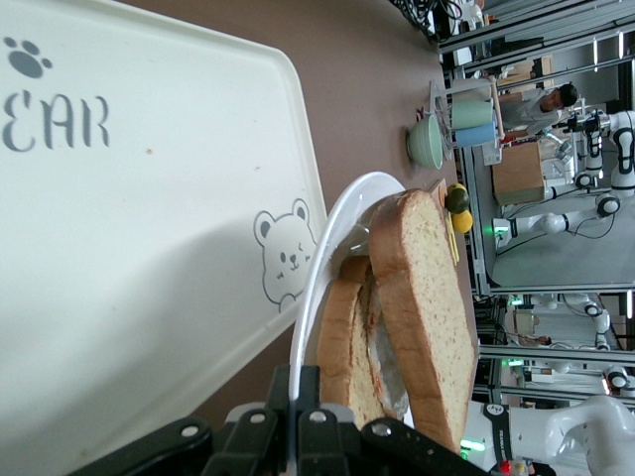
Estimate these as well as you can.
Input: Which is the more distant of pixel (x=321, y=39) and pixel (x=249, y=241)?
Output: pixel (x=321, y=39)
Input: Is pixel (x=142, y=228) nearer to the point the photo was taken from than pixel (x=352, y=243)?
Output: nope
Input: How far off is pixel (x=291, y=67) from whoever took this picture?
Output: approximately 40.4 cm
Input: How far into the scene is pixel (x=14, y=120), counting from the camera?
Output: approximately 18.9 cm
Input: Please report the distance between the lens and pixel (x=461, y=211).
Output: approximately 105.8 cm
